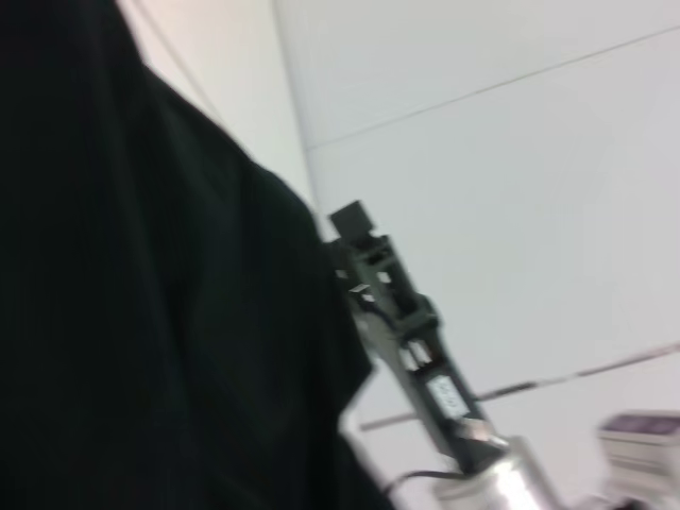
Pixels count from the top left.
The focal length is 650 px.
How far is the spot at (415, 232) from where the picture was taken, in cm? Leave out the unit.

75

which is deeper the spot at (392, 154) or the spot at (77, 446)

spot at (392, 154)

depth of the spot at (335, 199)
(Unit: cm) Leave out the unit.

79

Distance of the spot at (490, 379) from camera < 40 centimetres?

No

